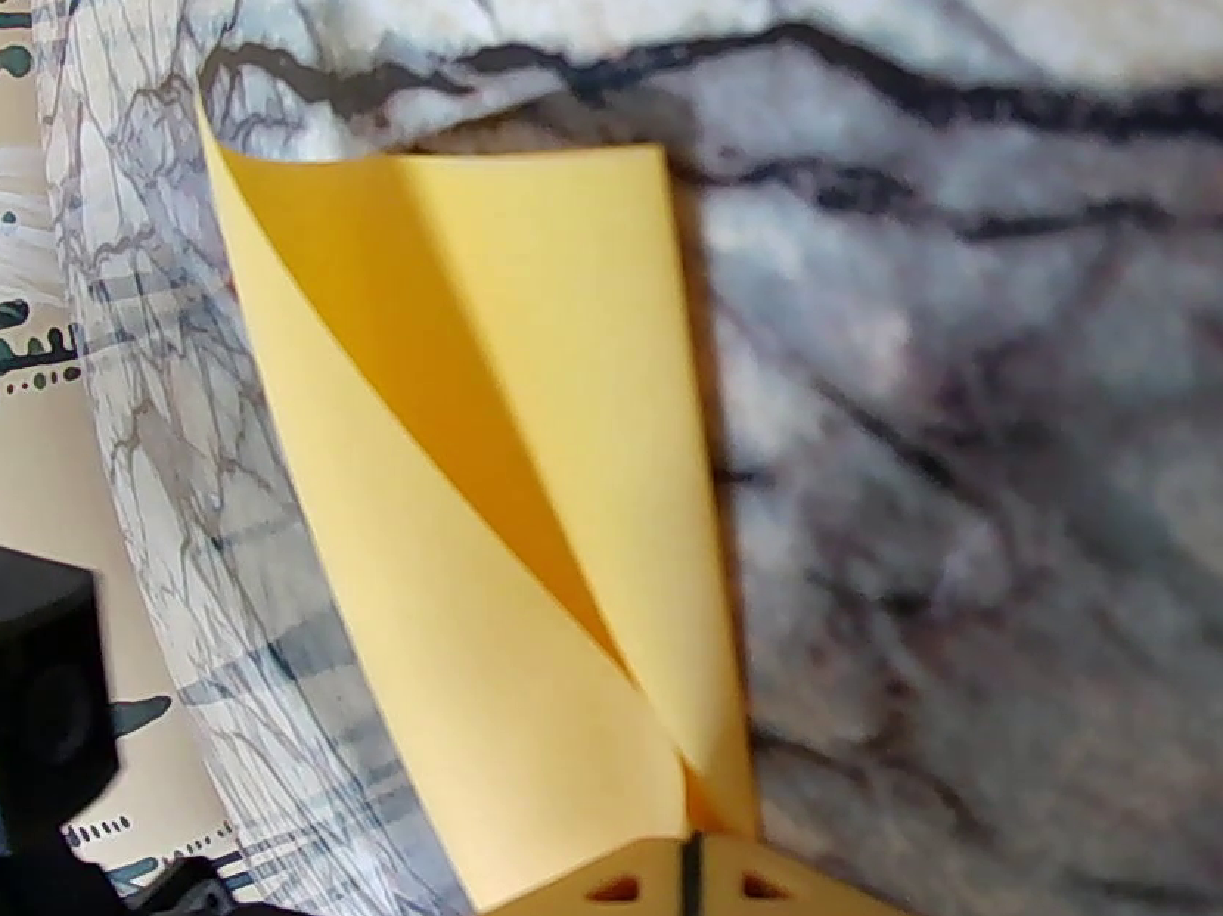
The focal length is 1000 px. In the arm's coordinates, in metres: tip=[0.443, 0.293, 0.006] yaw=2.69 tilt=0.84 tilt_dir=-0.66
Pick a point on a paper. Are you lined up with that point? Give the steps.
Paper: pixel (509, 432)
Where the gripper would land, going straight down: (722, 801)
Gap right in the picture ≈ -0.025 m
Gap up in the picture ≈ 0.033 m
Picture right, in the arm's axes = (cos(yaw), sin(yaw)) = (cos(2.69), sin(2.69)) = (-0.900, 0.436)
Picture up, in the arm's axes = (-sin(yaw), cos(yaw)) = (-0.436, -0.900)
Move = gap right × picture right + gap up × picture up = -0.025 × (-0.900, 0.436) + 0.033 × (-0.436, -0.900) = (0.008, -0.041) m
Goal = tip + move = (0.443, 0.293) + (0.008, -0.041) = (0.451, 0.252) m
Length of the move = √(0.008² + (-0.041)²) = 0.042 m
Lined up (within 0.02 m)? 0.042 ≥ 0.02, so no
